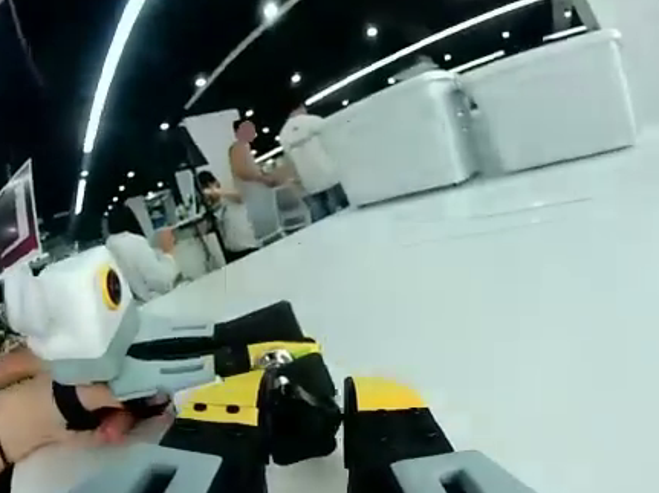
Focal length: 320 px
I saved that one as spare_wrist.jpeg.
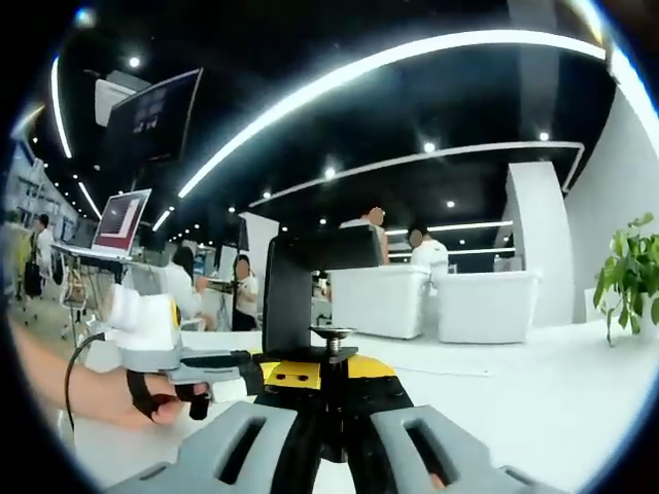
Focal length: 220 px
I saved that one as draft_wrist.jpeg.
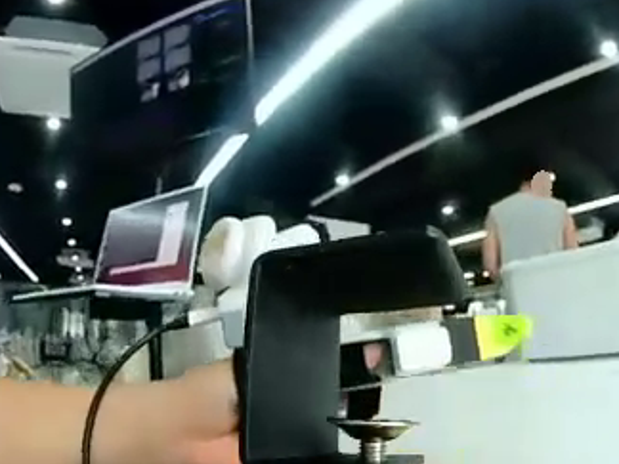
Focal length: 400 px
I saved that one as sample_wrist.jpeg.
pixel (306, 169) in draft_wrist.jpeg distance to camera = 3.6 meters
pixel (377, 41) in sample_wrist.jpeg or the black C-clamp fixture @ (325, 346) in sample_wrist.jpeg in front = The black C-clamp fixture @ (325, 346) in sample_wrist.jpeg
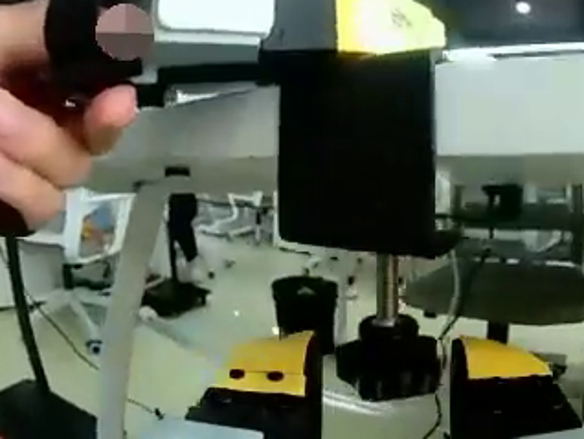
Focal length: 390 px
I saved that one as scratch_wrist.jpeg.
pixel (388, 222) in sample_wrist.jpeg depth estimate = 5.6 meters
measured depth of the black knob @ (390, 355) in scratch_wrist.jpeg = 0.1 meters
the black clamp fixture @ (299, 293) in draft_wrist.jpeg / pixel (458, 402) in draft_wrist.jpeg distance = 0.3 meters
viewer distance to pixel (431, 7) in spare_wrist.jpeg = 3.4 meters
